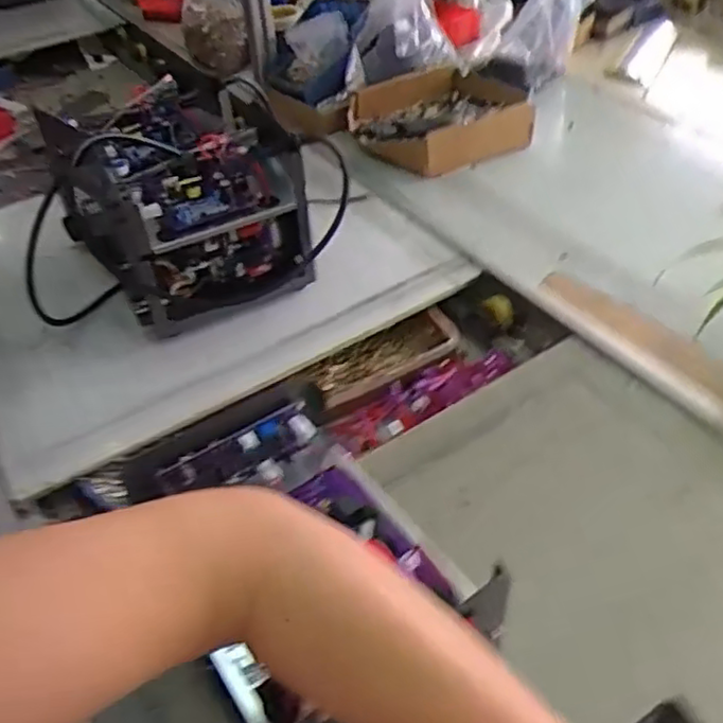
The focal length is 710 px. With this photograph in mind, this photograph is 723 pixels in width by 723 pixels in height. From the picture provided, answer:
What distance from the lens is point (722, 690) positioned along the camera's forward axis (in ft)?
1.636

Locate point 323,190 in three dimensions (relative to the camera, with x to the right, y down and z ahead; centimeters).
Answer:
(-5.9, -26.9, 111.6)

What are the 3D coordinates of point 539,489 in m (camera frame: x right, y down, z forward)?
(0.165, 0.119, 0.661)

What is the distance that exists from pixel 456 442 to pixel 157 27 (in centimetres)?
172.0

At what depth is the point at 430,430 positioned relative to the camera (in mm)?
724

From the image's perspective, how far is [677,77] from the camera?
1.714 meters

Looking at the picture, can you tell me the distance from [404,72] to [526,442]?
2.713ft

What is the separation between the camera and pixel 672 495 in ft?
2.079

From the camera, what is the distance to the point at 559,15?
1.312 metres

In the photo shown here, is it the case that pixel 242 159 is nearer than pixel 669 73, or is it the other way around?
pixel 242 159

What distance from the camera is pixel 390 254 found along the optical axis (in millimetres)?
973

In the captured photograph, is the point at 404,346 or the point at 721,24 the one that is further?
the point at 721,24

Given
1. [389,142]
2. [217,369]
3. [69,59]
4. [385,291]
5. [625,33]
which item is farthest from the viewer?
[69,59]

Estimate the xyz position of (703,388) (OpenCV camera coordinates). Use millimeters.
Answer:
(345, 27, 719)

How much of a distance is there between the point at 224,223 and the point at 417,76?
614mm

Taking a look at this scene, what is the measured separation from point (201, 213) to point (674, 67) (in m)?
1.419

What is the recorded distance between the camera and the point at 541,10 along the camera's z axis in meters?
1.300

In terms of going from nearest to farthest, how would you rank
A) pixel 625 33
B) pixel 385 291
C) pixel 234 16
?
pixel 385 291 → pixel 234 16 → pixel 625 33

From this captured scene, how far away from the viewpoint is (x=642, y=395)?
734 mm

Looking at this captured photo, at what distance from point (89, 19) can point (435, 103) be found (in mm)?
1291

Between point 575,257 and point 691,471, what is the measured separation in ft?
1.120

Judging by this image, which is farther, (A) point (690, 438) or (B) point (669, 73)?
(B) point (669, 73)

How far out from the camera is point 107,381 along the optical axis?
0.801 metres
